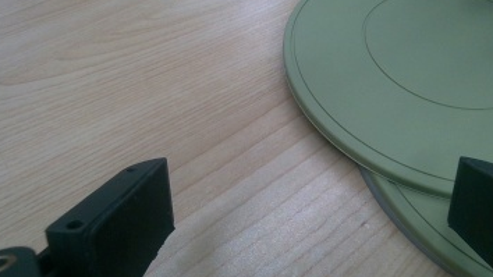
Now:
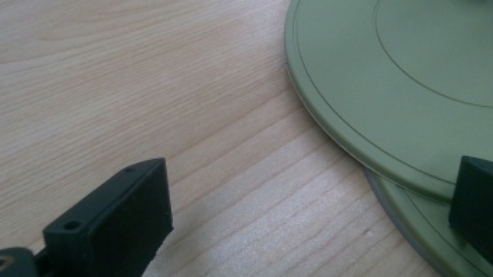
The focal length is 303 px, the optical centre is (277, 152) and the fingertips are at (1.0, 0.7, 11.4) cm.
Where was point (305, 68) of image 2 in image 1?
[303, 79]
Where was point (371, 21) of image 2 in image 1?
[362, 35]
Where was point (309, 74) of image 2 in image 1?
[308, 84]
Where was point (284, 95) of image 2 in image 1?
[285, 104]
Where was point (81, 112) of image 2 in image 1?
[100, 124]
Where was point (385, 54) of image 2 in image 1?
[375, 65]
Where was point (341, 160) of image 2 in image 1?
[339, 161]
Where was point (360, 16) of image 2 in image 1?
[352, 30]
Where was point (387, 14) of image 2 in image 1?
[377, 28]
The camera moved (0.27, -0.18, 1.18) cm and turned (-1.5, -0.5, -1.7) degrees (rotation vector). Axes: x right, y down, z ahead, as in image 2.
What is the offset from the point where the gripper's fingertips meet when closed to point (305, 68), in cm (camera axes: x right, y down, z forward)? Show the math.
Same point in image 1: (303, 79)
Lens distortion: small
Corrected for the turn = (303, 79) rotated by (1.5, 0.5, 1.7) degrees = (308, 71)
Shift in x = 308 - 305 = 3 px, too small to triangulate
Estimated depth ≈ 10.9 cm
Right of the camera = (x - centre x) × depth / focal length = (305 - 277) × 10.9 / 303 = 1.0 cm
Down from the camera = (y - centre y) × depth / focal length = (68 - 152) × 10.9 / 303 = -3.0 cm
Offset = (right, down, depth) - fingertips = (1.0, -3.0, 10.9) - (1.0, 0.7, 11.4) = (0.0, -3.7, -0.5) cm
Between the fingers? no
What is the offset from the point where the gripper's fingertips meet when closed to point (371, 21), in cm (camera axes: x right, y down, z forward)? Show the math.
Same point in image 1: (362, 35)
Lens distortion: small
Corrected for the turn = (362, 35) rotated by (1.5, 0.5, 1.7) degrees = (369, 28)
Shift in y = 28 - 21 = 7 px, too small to triangulate
Estimated depth ≈ 12.4 cm
Right of the camera = (x - centre x) × depth / focal length = (371 - 277) × 12.4 / 303 = 3.8 cm
Down from the camera = (y - centre y) × depth / focal length = (21 - 152) × 12.4 / 303 = -5.4 cm
Offset = (right, down, depth) - fingertips = (3.8, -5.4, 12.4) - (1.0, 0.7, 11.4) = (2.8, -6.1, 1.0) cm
Between the fingers? no
